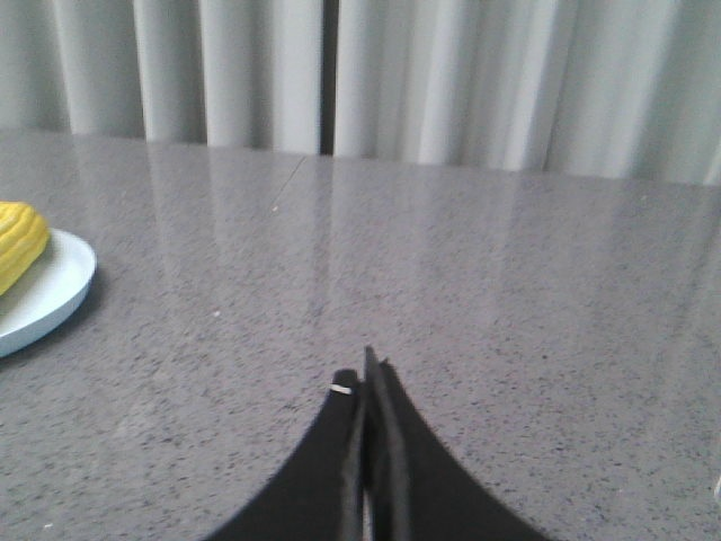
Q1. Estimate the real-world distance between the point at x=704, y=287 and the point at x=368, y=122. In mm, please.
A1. ~441 mm

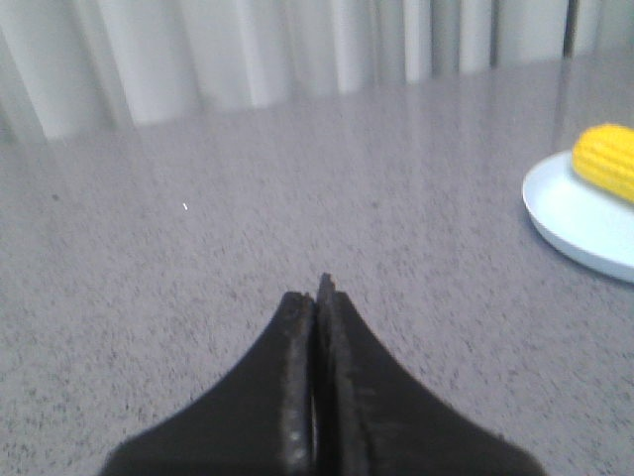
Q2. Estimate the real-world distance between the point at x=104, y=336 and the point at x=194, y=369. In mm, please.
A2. ~80 mm

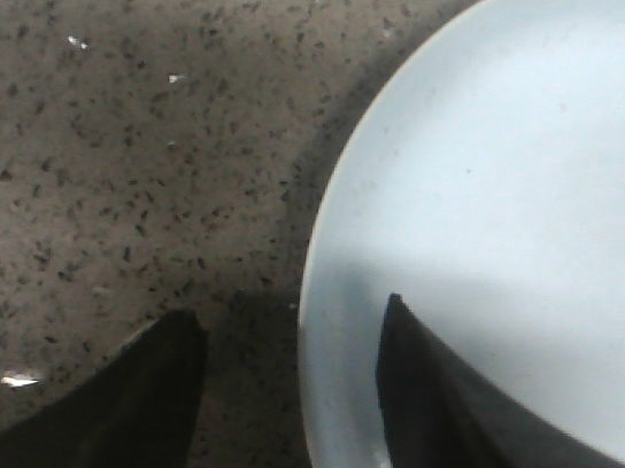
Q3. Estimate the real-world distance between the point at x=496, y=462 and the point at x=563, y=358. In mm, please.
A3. ~88 mm

